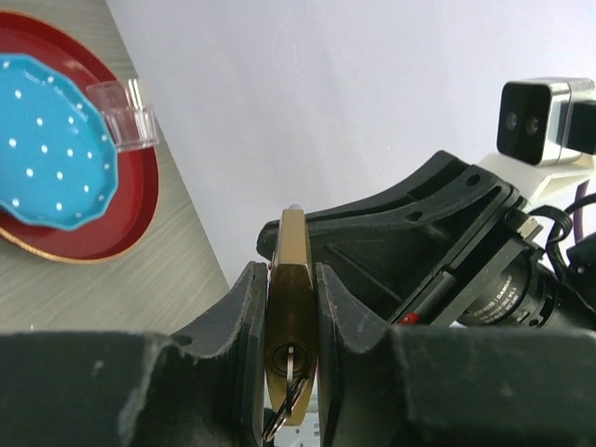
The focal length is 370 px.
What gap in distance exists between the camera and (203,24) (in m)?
0.629

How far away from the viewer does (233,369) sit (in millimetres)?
70

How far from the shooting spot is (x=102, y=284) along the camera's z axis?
1.558ft

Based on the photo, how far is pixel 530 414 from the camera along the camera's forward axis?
3.0cm

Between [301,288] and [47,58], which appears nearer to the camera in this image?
[301,288]

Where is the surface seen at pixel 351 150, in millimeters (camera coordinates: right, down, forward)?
(95, -136, 664)

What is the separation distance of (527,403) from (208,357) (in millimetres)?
39

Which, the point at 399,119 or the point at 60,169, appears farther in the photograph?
the point at 399,119

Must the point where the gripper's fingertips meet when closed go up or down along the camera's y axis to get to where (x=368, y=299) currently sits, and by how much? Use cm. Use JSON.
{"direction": "down", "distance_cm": 2.1}

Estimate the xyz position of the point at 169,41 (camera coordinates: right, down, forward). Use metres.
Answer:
(-0.231, -0.330, 0.649)

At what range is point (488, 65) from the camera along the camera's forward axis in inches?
22.54

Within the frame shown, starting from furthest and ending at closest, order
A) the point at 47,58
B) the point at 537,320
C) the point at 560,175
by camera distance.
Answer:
the point at 47,58, the point at 537,320, the point at 560,175

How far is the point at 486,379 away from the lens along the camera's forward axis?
0.032 m

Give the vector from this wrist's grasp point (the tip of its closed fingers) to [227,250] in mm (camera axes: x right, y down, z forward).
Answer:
(-149, 36, 634)

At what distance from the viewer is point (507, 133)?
208 millimetres

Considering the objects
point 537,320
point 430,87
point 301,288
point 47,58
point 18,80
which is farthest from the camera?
point 430,87

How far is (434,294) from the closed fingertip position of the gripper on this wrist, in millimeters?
82

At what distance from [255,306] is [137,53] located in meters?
0.702

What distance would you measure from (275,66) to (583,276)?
1.843 feet

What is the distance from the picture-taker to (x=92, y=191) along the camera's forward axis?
1.550ft

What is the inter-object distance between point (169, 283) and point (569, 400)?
624 mm

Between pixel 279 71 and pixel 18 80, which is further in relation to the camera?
pixel 279 71

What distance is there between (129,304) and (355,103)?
48.1 centimetres

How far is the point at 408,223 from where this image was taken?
0.585 ft

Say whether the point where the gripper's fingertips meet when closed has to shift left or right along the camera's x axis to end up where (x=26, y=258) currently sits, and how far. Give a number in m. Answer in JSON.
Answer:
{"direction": "left", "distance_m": 0.290}

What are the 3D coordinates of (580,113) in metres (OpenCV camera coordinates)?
(0.136, -0.054, 0.175)

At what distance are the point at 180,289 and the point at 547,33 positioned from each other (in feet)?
2.311
